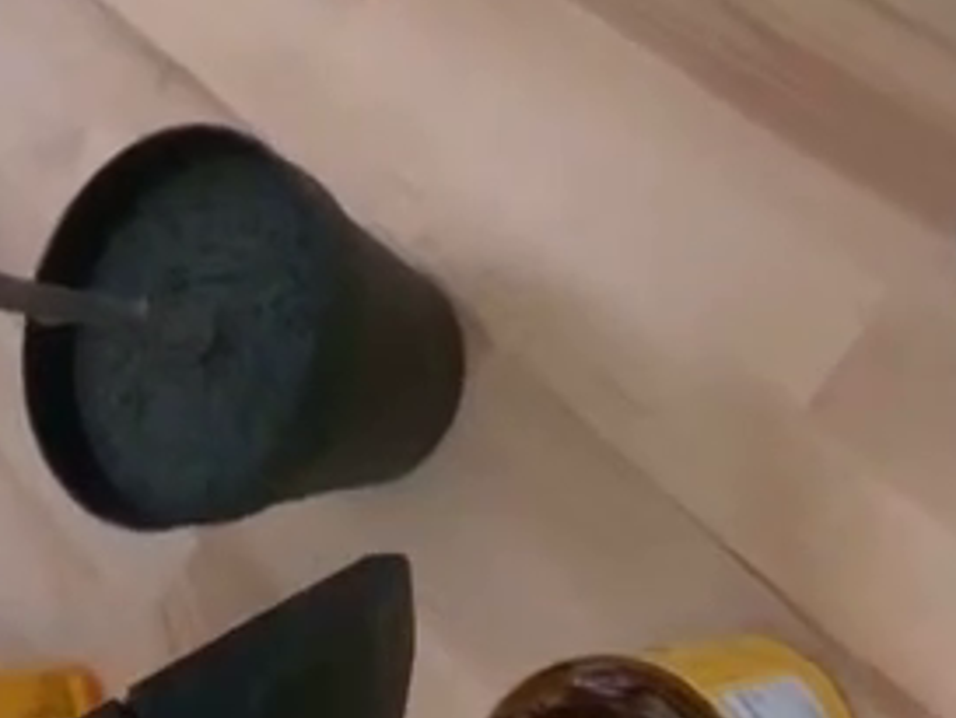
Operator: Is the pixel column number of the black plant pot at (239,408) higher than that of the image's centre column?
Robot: no
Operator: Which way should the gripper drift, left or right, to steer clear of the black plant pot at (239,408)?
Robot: right
